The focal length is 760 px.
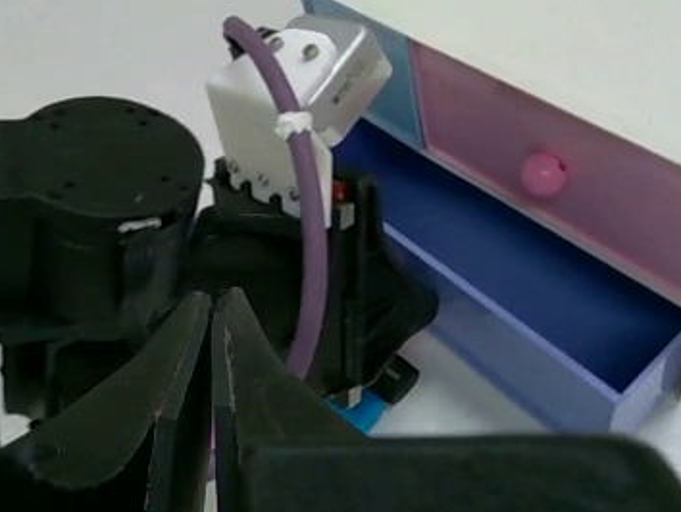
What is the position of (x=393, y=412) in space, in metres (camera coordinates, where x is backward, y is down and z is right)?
(-0.412, 0.082, 0.026)

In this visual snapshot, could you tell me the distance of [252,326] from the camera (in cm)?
12.0

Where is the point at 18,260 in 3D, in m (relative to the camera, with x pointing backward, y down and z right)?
(-0.205, 0.002, -0.091)

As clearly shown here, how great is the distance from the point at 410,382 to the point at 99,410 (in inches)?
13.15

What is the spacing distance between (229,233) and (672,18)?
19.7 centimetres

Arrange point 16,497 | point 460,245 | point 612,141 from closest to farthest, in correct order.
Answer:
1. point 16,497
2. point 612,141
3. point 460,245

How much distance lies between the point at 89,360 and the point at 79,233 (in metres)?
0.056

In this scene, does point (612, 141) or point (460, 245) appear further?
point (460, 245)

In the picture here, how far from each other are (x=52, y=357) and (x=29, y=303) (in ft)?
0.063

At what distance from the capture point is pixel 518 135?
33.1 centimetres

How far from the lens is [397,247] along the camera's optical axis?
1.240 feet

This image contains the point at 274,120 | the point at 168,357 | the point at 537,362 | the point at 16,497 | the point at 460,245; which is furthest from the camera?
the point at 460,245

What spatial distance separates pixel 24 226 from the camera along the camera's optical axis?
0.198 meters

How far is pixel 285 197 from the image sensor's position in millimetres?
294

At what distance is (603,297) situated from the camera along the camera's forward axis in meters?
0.423

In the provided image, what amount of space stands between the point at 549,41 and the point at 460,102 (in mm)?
46

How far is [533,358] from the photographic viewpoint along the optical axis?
0.351m

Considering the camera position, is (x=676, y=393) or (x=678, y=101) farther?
(x=676, y=393)

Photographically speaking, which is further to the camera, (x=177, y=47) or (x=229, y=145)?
(x=177, y=47)

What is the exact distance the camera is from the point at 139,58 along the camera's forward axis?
2.071ft

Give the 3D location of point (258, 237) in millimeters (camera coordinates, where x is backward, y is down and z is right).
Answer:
(-296, -7, -32)

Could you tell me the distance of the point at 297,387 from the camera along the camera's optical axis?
0.313ft

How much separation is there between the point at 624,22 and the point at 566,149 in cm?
5.9
